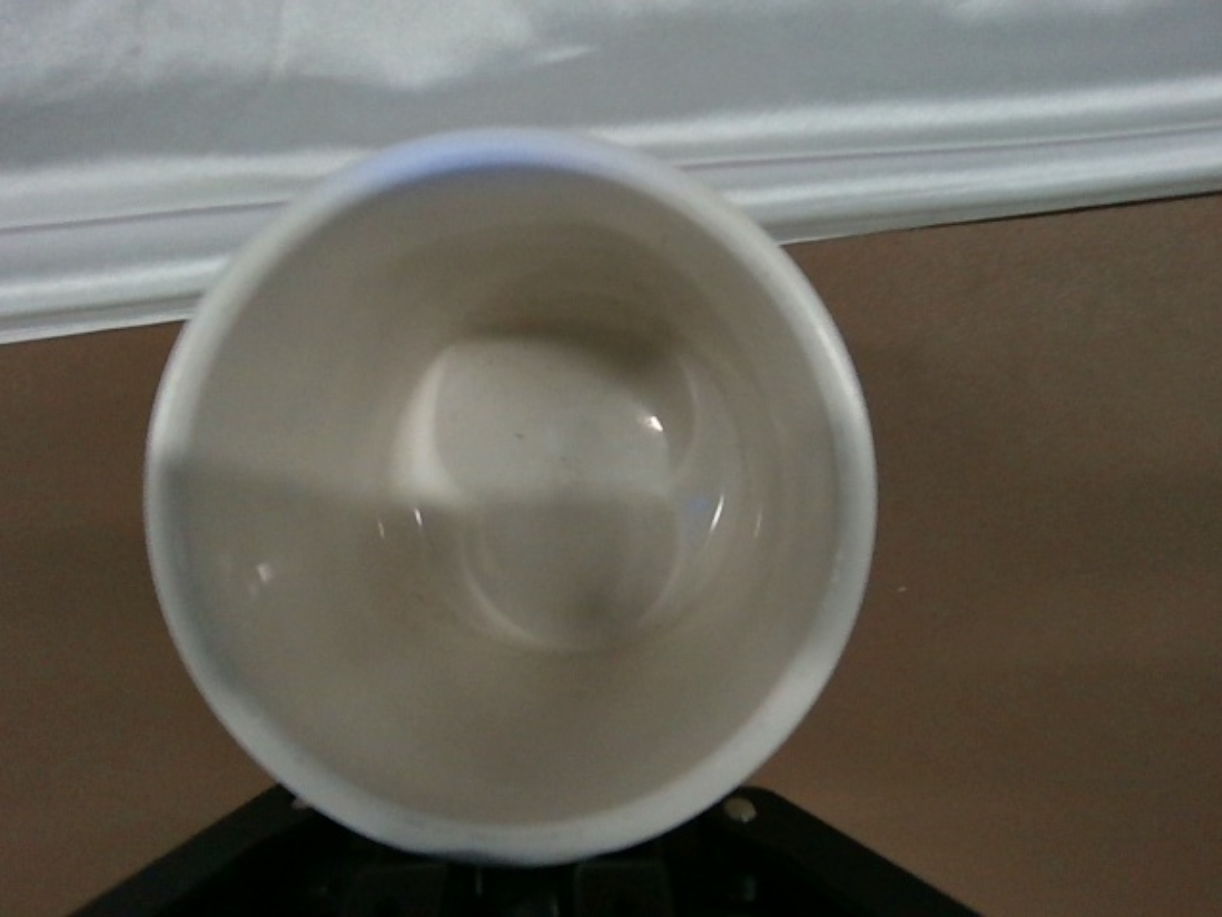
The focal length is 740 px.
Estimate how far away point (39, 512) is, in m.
0.24
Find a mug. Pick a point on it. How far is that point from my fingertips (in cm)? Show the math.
Where the fingertips would meet: at (566, 730), depth ≈ 16.4 cm
Mug: at (518, 497), depth ≈ 18.2 cm
Ahead = object depth - fingertip depth = 18.2 - 16.4 = 1.8 cm
Right of the fingertips ≈ -1.3 cm
Down from the fingertips ≈ -5.1 cm
Straight-line distance = √(ahead² + right² + down²) = √(1.8² + (-1.3)² + (-5.1)²) = 5.6 cm
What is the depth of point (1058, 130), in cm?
20.3
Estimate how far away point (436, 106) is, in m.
0.22
